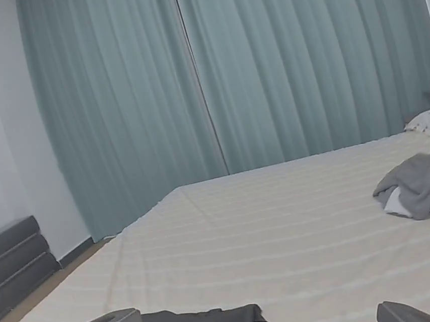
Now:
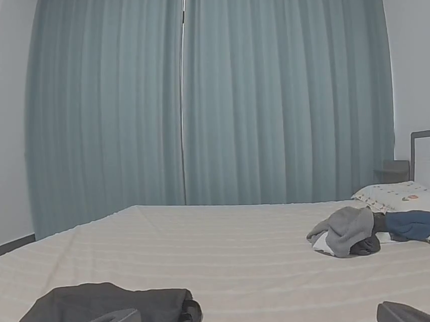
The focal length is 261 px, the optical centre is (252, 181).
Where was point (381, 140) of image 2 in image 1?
[424, 56]
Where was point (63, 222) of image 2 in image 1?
[114, 219]
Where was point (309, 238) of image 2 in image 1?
[377, 197]
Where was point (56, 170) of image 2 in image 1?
[92, 172]
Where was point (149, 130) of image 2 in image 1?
[171, 106]
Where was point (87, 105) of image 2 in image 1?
[102, 100]
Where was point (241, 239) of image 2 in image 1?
[299, 211]
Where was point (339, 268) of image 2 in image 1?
[422, 236]
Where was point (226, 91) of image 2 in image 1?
[240, 42]
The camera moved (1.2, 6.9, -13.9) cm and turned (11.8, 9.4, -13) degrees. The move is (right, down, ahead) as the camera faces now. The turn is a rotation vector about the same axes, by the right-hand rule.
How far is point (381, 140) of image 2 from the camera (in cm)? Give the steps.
Same point in image 1: (424, 56)
Lens distortion: too large to triangulate
Depth by eye: about 194.3 cm
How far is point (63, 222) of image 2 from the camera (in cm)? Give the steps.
Same point in image 1: (114, 219)
Lens distortion: too large to triangulate
Depth by eye: about 203.1 cm
